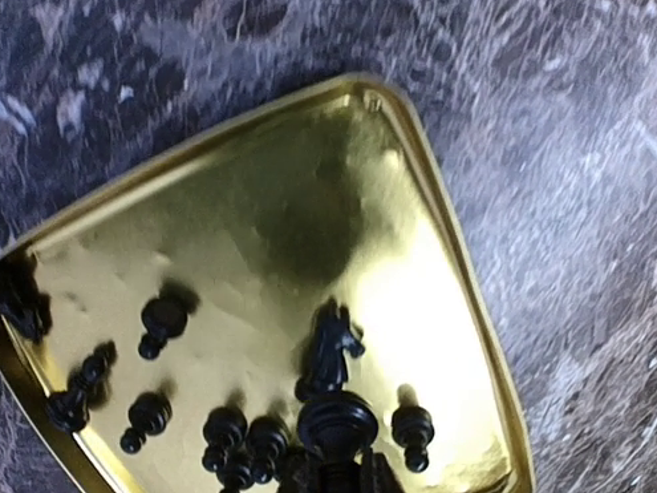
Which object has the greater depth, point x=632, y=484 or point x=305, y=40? Point x=632, y=484
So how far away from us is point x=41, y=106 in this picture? Approximately 5 in
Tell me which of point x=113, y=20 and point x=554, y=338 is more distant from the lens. Point x=554, y=338
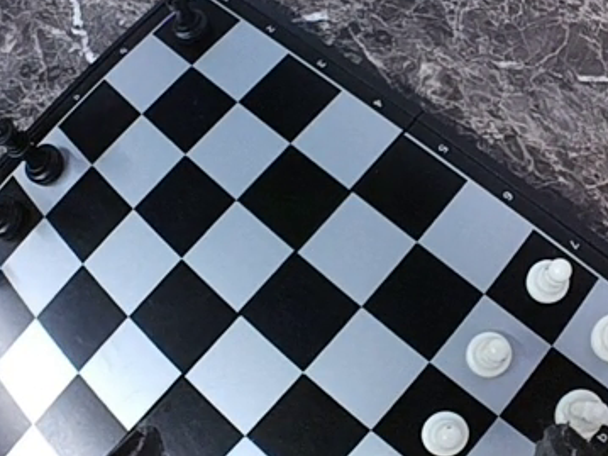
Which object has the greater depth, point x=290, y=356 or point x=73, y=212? Point x=73, y=212
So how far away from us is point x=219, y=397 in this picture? Approximately 8 in
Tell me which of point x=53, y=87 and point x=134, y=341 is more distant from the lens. Point x=53, y=87
